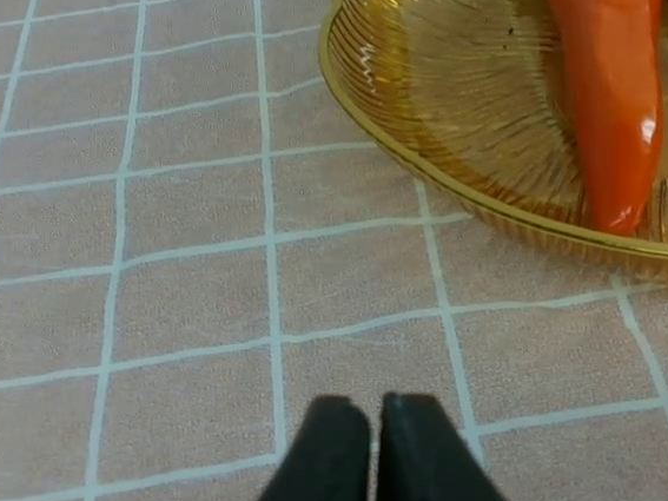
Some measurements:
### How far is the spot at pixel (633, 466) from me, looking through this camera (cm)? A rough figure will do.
approximately 25 cm

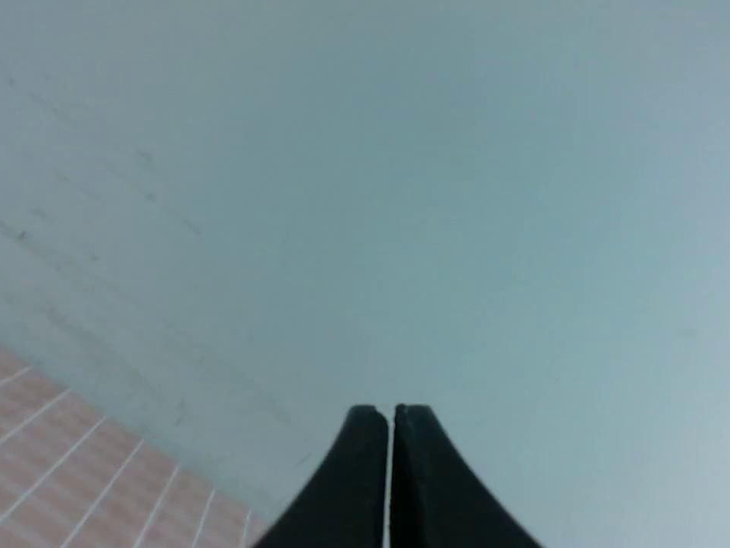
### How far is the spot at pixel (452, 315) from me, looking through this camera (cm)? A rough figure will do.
approximately 54 cm

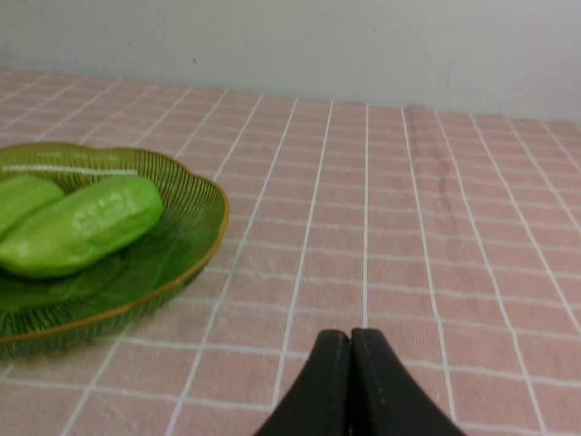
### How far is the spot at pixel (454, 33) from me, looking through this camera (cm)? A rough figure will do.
approximately 68 cm

